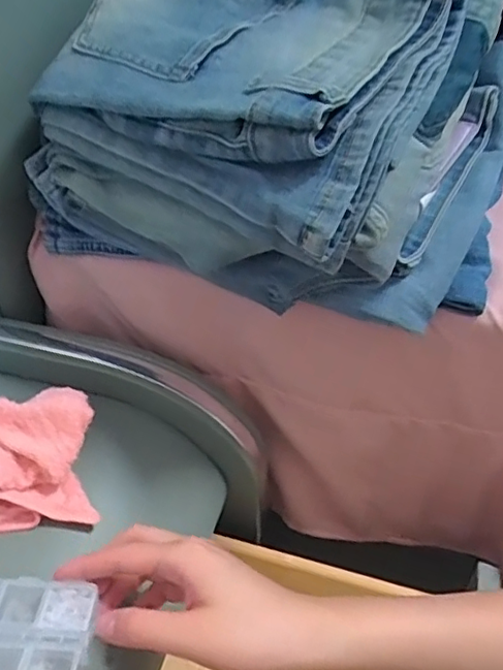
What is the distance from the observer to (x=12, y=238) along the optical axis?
0.484 meters

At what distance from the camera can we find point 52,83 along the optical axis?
39.1 centimetres

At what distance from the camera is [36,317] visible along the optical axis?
1.689ft

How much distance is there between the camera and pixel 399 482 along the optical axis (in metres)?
0.512

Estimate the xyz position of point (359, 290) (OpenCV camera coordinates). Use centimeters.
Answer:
(7.1, -2.9, 39.2)

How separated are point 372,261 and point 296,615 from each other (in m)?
0.201

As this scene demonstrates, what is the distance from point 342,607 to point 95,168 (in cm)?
31.3

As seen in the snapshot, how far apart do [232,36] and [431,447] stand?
34.1 centimetres

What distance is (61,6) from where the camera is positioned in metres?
0.487

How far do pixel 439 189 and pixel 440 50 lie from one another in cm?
9.2

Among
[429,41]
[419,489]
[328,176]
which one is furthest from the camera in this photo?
[419,489]

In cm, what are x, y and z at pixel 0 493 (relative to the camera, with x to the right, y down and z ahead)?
(-15.5, 9.8, 36.9)

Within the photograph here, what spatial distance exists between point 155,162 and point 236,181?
0.063m

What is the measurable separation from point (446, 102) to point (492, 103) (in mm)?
86

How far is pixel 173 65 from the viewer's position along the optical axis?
0.363 meters

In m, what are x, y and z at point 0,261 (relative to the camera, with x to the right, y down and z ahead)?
(-0.204, -0.060, 0.478)

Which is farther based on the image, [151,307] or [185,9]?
[151,307]

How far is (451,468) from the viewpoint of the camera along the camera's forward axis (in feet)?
1.628

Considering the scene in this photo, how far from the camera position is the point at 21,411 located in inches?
15.44

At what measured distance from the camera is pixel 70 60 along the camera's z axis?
39.8 centimetres

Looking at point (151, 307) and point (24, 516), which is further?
point (151, 307)

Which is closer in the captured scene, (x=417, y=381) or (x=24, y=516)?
(x=24, y=516)

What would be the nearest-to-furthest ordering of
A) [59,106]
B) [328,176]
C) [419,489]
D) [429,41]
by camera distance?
1. [328,176]
2. [429,41]
3. [59,106]
4. [419,489]
